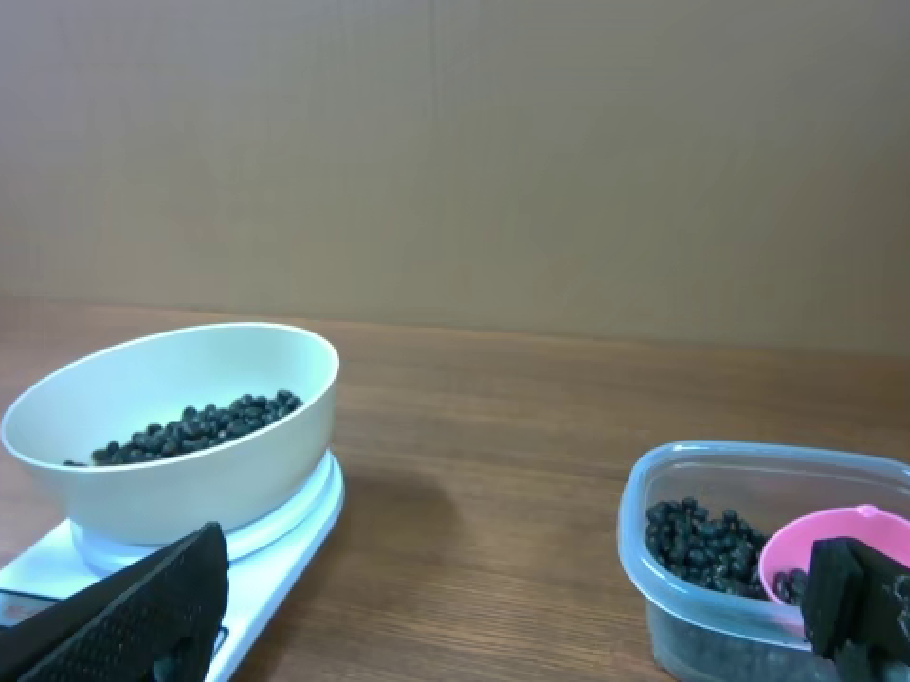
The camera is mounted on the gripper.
Straight-line range from the fingertips to the pink scoop located at [863, 523]: 0.248 m.
To reach the bowl located at [143, 502], the hand has to go left.
To line up with the scale located at [74, 557], the gripper must shift left.
The approach depth from the fingertips to the scale located at [74, 557] is about 0.173 m.
